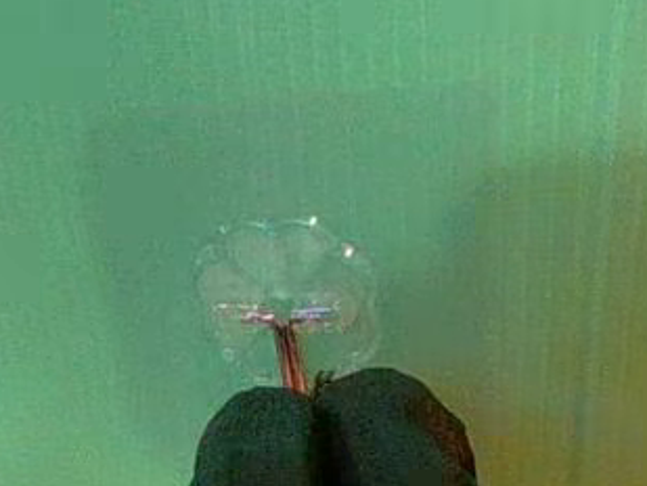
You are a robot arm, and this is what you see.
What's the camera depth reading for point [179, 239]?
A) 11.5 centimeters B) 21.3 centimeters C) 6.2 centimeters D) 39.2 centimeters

A) 11.5 centimeters

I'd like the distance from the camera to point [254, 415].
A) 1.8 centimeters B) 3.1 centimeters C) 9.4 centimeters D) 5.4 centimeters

C) 9.4 centimeters

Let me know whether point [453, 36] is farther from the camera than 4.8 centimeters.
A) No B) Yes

B) Yes

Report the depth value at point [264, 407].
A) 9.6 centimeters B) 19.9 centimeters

A) 9.6 centimeters

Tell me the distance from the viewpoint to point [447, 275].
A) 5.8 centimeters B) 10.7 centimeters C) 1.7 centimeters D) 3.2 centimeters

B) 10.7 centimeters

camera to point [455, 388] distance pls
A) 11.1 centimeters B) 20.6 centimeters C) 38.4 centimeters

A) 11.1 centimeters

